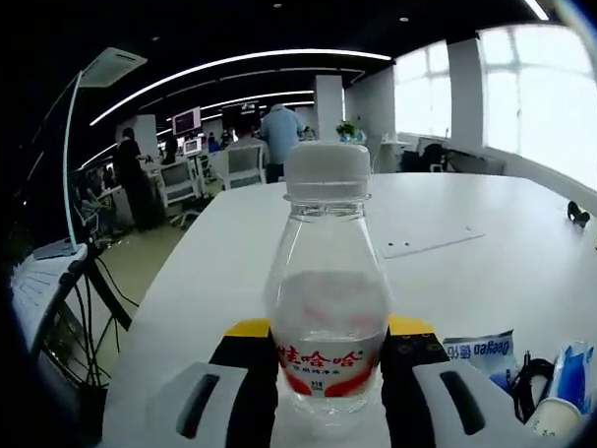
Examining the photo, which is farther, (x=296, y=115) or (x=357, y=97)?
(x=357, y=97)

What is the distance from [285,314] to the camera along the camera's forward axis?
0.073 meters

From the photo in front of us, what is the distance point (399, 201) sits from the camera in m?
0.562

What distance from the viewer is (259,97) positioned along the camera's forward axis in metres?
5.113

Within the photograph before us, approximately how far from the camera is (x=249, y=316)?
0.253 m

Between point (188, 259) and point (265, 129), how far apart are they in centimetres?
230.9

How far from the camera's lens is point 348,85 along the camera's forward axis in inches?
211.61

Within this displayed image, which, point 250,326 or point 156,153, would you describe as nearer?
point 250,326

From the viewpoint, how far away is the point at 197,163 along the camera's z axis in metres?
3.038

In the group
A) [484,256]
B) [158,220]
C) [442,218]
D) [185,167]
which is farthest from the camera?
[158,220]

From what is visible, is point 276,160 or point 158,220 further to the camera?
point 158,220

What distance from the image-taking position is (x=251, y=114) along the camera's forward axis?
110.18 inches

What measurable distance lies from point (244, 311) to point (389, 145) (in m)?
3.128

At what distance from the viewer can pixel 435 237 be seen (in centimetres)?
36.8

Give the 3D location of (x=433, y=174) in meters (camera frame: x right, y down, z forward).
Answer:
(0.660, -0.252, 0.855)

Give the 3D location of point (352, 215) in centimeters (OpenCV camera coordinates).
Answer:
(1.8, -0.3, 6.7)

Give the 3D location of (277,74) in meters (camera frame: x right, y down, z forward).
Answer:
(-0.656, -3.871, 4.384)

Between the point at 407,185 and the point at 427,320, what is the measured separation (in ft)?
2.041

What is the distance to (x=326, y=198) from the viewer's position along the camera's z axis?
64 millimetres

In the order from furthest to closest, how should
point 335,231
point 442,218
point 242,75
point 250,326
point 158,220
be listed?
point 242,75 → point 158,220 → point 442,218 → point 250,326 → point 335,231

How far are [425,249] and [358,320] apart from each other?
13.55 inches

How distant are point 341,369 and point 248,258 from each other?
33.1 centimetres

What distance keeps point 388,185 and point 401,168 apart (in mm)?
2126
